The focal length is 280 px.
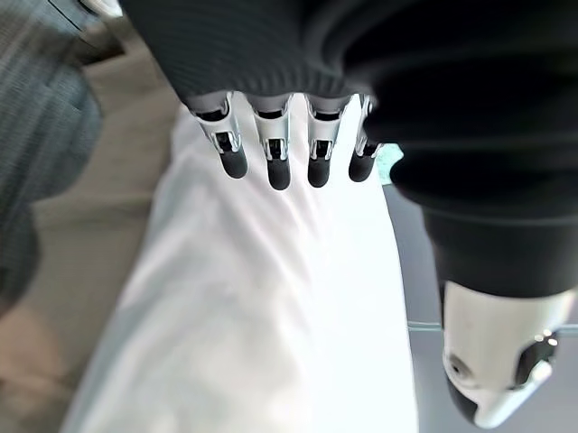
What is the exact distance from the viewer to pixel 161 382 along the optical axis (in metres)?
0.18

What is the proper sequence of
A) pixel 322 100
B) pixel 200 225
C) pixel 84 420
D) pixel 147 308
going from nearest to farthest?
1. pixel 322 100
2. pixel 84 420
3. pixel 147 308
4. pixel 200 225

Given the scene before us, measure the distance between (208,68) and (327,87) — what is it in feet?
0.10

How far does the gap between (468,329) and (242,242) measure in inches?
7.05

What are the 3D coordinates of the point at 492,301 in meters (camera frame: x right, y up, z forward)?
(0.043, -0.015, 0.062)

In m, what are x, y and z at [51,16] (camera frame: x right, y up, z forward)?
(-0.547, 0.485, 0.621)

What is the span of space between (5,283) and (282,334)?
573 millimetres

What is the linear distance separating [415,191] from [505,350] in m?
0.04

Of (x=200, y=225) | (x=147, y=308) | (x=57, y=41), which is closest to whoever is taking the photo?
(x=147, y=308)

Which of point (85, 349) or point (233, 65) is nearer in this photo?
point (233, 65)

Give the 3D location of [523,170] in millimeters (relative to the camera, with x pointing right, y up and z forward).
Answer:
(40, 11, 49)

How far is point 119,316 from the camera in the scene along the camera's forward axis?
0.664 feet

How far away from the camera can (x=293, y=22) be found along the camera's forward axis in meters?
0.05

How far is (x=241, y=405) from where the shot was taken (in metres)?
0.18

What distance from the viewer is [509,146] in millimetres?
48

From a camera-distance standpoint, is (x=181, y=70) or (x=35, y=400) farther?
(x=35, y=400)

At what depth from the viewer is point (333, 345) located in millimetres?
237

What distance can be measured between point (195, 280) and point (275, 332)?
72mm

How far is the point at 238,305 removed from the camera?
0.21 m

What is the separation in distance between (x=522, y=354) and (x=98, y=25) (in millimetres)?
968

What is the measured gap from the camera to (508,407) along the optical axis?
73 millimetres

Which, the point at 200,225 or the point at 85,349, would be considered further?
the point at 85,349

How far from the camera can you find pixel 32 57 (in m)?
0.58
